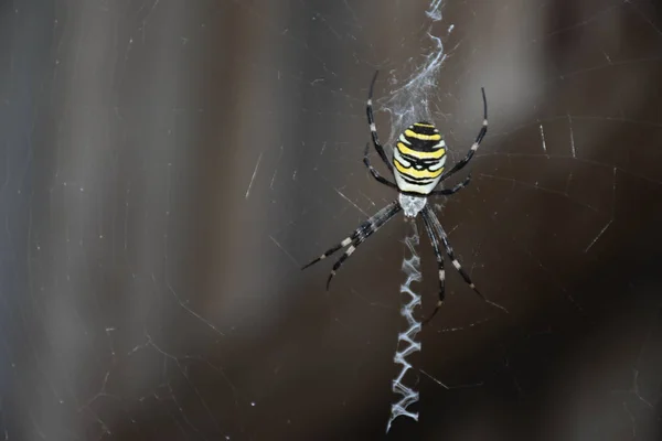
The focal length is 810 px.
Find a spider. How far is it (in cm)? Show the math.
Position in the image: (414, 190)
Endpoints: (425, 121), (425, 322)
Size in pixels = 322 - 121 = 201 px
Physical size ≈ 3.2 cm
Depth = focal length × physical size / size in pixels = 810 × 3.2 / 201 = 12.9 cm
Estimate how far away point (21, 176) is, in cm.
16.7
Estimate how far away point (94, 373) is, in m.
0.153
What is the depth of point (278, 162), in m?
0.148
